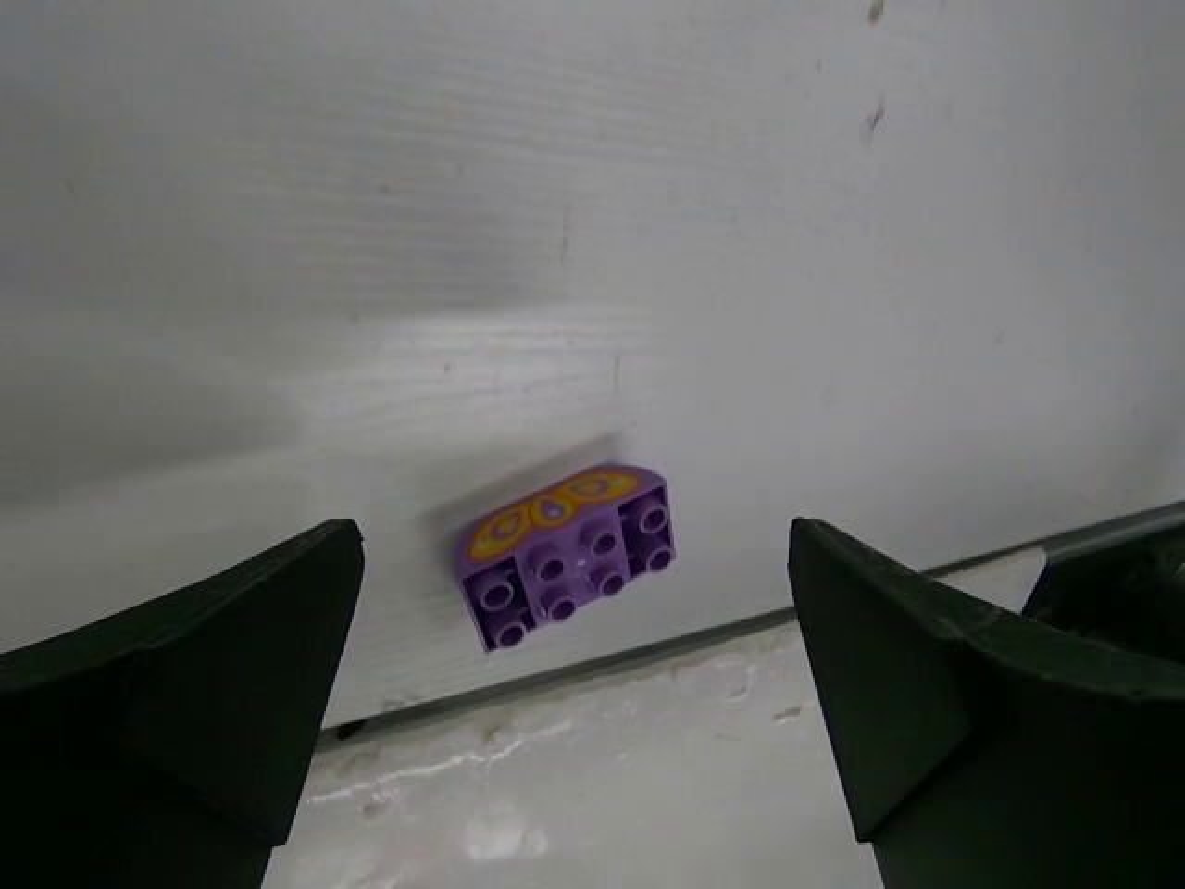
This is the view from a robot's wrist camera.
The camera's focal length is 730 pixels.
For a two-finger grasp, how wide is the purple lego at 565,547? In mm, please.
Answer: About 34 mm, judging by the image.
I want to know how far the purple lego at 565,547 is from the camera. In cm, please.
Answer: Somewhere near 19.6 cm.
